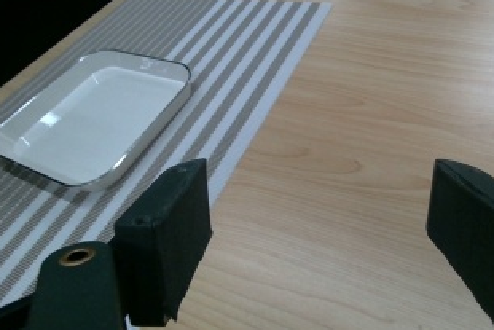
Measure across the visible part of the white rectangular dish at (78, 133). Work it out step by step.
Actual size ~ 14.9 cm
Opposite edges: (38, 172), (153, 57)
Size in pixels = sqrt((153 - 38)**2 + (172 - 57)**2) = 163 px
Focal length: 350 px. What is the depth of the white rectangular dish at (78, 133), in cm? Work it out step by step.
Depth = focal length * actual size / size in pixels = 350 * 14.9 / 163 = 32.0 cm
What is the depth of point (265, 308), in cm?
20.0
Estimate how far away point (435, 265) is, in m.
0.200
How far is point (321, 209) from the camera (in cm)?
23.4
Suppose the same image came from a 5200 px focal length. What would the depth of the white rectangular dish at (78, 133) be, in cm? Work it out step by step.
Depth = focal length * actual size / size in pixels = 5200 * 14.9 / 163 = 475.3 cm
